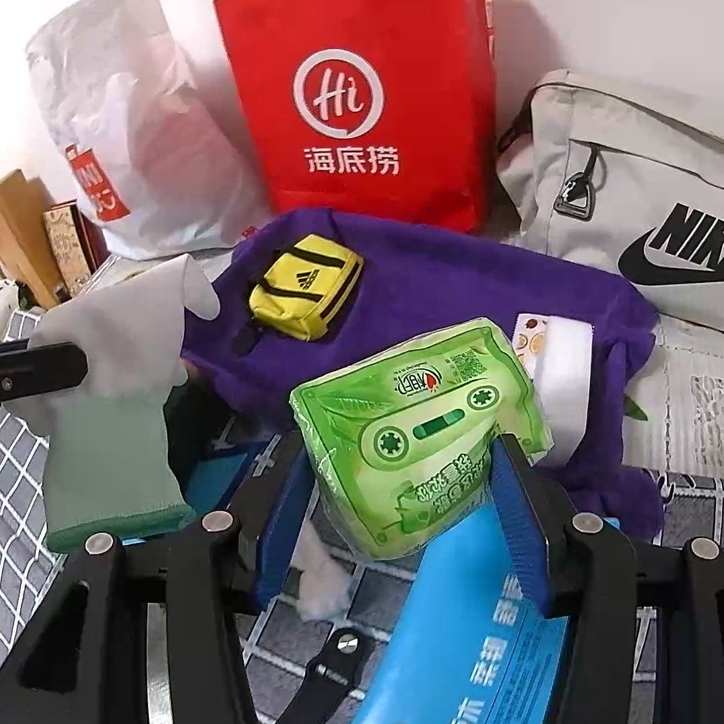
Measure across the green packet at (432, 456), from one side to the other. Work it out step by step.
Physical size ≈ 5.4 cm
Opposite edges: (389, 350), (459, 520)
Size in the image = sqrt((459 - 389)^2 + (520 - 350)^2) = 184 px
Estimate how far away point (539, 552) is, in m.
0.071
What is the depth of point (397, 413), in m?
0.113
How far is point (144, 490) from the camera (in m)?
0.136
